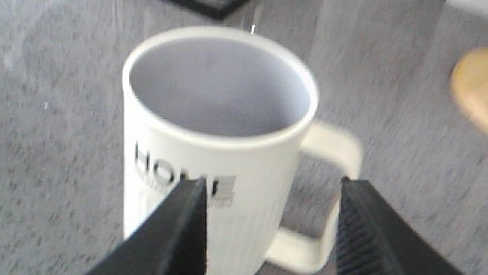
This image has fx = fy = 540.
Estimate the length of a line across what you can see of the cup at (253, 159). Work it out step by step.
Actual size ≈ 10.0 cm
Endpoints: (125, 161), (362, 159)
Apparent size = √((362 - 125)² + (161 - 159)²) = 237 px
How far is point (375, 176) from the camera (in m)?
0.346
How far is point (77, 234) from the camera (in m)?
0.267
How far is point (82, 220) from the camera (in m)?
0.274
